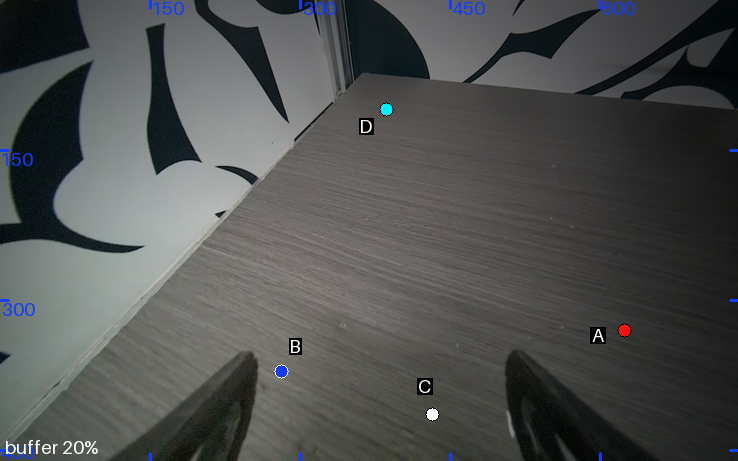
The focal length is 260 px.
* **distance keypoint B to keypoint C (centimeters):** 9
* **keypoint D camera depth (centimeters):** 35
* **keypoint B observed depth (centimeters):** 15
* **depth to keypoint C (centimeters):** 13
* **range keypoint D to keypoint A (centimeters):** 31
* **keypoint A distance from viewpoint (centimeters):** 15
